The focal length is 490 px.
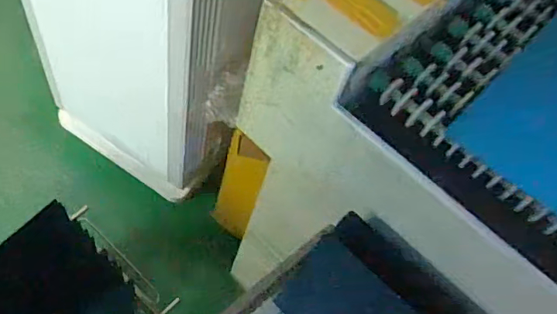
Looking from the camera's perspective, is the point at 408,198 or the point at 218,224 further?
the point at 218,224

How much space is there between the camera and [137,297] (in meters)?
1.20

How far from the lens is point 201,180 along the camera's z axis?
170.4 cm

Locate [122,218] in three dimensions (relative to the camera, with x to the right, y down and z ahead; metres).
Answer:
(-0.597, 0.231, 1.771)

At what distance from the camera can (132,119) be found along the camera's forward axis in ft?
4.98

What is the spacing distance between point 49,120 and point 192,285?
0.88 m

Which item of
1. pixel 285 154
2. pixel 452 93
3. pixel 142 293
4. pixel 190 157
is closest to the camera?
pixel 452 93

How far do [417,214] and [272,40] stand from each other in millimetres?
296

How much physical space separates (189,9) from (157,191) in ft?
2.81

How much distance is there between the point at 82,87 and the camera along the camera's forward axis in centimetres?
153.2

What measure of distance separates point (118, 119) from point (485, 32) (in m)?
1.07

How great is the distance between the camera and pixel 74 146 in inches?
70.55

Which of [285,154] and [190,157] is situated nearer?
[285,154]

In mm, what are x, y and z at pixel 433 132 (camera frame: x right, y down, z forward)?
(198, -28, 717)

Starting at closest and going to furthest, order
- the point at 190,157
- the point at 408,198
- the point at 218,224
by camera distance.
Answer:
the point at 408,198 < the point at 190,157 < the point at 218,224

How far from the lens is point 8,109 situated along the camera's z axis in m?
1.87

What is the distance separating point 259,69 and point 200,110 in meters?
0.57

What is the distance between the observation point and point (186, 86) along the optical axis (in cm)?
121.0

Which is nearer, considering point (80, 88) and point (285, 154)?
point (285, 154)

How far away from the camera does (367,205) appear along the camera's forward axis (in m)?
0.76

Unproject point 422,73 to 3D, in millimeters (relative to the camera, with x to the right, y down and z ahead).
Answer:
(194, -113, 767)

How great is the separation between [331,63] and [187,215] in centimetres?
126.7

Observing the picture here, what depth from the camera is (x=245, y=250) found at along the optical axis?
1188 mm
